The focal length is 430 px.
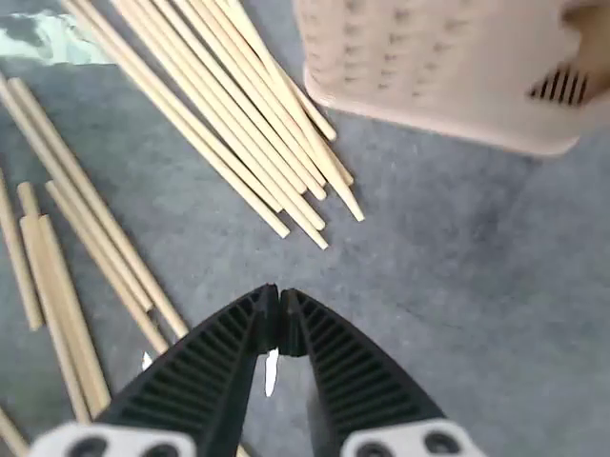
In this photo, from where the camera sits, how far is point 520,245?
0.732ft

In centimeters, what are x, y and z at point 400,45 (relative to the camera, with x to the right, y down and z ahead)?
(3.1, -6.6, 15.5)

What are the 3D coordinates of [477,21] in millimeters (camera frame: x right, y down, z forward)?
(49, -62, 128)

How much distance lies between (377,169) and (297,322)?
134 mm

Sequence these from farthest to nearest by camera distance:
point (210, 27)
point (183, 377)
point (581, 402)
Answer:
point (210, 27), point (581, 402), point (183, 377)

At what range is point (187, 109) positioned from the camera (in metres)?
0.242

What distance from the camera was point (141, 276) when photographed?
0.770 feet

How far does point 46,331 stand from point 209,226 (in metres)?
0.107

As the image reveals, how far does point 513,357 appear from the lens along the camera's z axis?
218mm

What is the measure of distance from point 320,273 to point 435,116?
0.328ft

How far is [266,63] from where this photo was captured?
0.770 feet

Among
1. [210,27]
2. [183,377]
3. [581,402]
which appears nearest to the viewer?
[183,377]

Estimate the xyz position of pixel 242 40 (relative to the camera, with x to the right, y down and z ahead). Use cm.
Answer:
(-4.0, -10.5, 24.0)

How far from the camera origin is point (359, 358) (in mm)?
100

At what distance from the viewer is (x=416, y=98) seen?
0.656ft

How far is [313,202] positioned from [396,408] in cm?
15.8

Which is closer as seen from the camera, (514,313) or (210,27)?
(514,313)

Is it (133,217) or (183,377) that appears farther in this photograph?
(133,217)

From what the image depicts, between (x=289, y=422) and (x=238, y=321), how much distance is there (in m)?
0.132

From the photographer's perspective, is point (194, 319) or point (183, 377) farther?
point (194, 319)

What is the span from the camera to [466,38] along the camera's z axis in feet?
0.456

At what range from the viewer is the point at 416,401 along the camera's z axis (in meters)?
0.086

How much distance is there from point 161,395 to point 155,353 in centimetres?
15.9
